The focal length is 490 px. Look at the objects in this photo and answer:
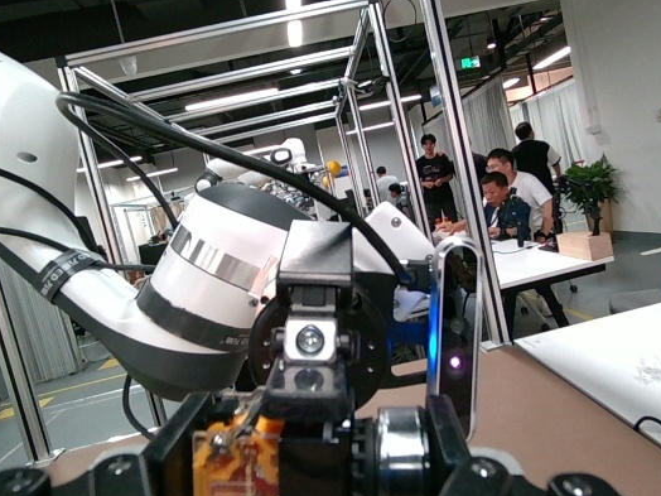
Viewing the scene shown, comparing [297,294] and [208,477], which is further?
[297,294]

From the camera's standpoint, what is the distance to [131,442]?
1.190 metres

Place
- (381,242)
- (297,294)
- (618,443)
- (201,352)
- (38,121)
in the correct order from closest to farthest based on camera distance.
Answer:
1. (297,294)
2. (381,242)
3. (201,352)
4. (38,121)
5. (618,443)

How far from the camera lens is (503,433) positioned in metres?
0.843

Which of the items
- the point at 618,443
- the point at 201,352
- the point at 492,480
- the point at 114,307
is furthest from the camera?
the point at 618,443

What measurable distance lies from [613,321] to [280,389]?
1320 mm

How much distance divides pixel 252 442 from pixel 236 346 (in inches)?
8.09

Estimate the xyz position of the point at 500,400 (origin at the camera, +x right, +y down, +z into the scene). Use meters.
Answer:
(0.341, 0.306, 0.966)

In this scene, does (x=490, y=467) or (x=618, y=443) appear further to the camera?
(x=618, y=443)

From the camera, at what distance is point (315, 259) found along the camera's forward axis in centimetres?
17.8

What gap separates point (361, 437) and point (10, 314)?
3.983ft

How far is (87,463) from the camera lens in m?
1.089

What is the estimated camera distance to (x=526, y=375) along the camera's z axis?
104.7cm

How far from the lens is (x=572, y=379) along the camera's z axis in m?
0.971

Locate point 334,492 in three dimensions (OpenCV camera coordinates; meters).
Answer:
(0.001, 0.066, 0.132)

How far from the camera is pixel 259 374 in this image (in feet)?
0.665

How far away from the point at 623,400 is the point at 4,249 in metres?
0.939

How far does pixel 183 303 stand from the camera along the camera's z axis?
325mm

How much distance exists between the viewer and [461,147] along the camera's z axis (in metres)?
1.221

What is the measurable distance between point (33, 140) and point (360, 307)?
1.077 ft

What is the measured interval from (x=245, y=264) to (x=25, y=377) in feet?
3.460

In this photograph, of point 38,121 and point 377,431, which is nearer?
point 377,431

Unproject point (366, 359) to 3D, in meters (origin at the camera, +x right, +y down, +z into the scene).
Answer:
(0.018, 0.056, 0.248)
